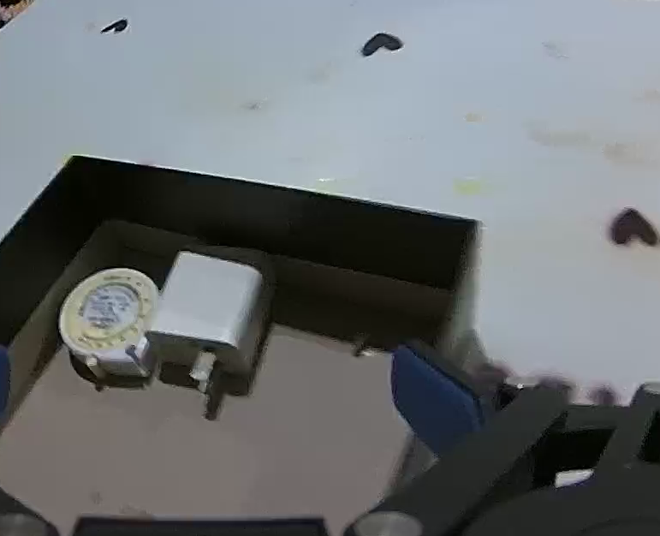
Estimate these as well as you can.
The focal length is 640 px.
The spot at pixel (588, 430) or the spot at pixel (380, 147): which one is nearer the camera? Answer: spot at pixel (588, 430)
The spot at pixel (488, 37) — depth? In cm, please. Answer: 41.8
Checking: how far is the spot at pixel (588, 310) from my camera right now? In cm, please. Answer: 27.6
